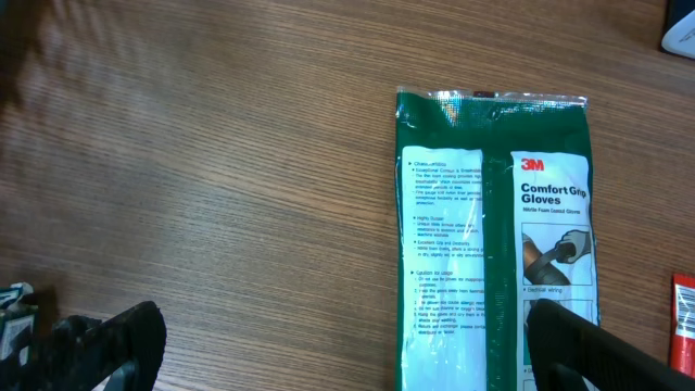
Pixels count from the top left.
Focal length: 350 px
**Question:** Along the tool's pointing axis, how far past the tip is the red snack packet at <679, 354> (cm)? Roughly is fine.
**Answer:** 9 cm

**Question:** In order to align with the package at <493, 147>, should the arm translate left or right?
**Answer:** Right

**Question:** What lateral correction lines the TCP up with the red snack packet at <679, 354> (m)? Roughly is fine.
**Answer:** Right by 0.22 m

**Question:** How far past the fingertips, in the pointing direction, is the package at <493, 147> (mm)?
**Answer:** 156 mm

